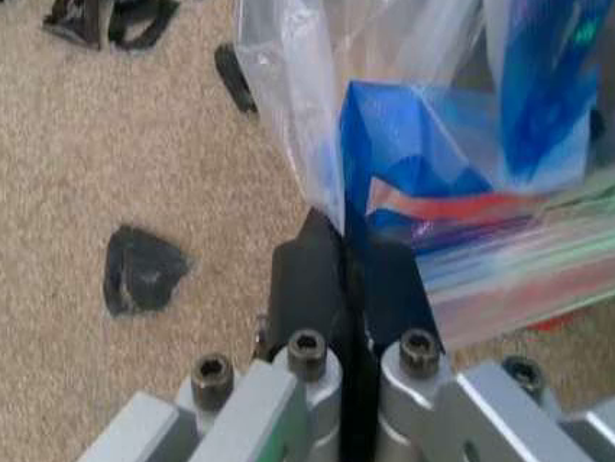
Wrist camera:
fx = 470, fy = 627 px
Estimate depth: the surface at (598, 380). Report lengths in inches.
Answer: 12.2 inches
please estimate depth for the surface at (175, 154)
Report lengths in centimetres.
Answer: 39.8 centimetres
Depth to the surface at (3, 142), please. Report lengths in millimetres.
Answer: 418 millimetres
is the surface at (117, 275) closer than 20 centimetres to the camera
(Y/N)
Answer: N
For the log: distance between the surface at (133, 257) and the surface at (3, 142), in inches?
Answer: 6.4 inches
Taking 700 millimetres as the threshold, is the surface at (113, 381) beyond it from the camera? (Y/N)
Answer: N
